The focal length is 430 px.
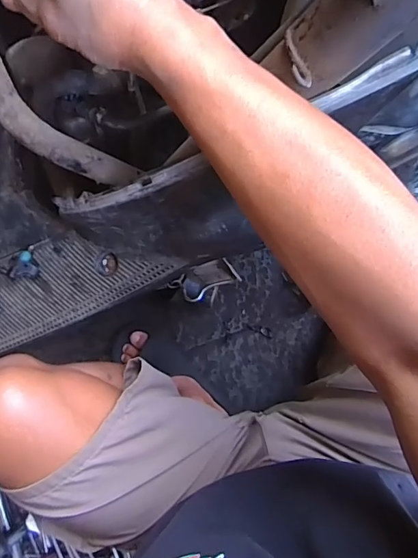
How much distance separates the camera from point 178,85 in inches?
9.96

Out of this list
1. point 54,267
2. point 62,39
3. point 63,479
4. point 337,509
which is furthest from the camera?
point 54,267

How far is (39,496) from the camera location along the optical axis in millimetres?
397

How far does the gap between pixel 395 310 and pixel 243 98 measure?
142 mm

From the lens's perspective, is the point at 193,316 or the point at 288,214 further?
the point at 193,316

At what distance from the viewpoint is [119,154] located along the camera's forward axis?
0.424 m

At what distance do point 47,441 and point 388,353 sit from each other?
30.6 centimetres

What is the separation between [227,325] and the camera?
79.0 cm

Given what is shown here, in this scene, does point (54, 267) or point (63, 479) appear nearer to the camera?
point (63, 479)

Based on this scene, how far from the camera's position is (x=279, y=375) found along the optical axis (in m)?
0.778

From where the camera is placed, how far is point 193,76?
24.7 centimetres

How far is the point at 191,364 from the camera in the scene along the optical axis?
79.8cm

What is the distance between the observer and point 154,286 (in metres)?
0.503

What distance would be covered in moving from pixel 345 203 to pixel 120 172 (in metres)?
0.232

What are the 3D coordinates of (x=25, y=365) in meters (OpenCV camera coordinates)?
(-0.176, 0.083, 0.417)

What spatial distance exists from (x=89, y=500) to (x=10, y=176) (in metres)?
0.412

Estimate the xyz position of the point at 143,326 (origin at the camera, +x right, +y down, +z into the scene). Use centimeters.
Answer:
(-12.3, 8.9, 81.1)

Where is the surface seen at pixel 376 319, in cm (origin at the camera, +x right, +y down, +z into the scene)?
(9.2, 2.2, 23.7)

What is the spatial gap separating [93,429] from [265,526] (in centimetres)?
18.3

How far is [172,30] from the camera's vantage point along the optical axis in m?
0.249

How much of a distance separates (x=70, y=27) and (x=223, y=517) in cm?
37.1

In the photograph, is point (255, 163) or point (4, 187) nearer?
point (255, 163)

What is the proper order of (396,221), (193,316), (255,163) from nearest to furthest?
1. (396,221)
2. (255,163)
3. (193,316)
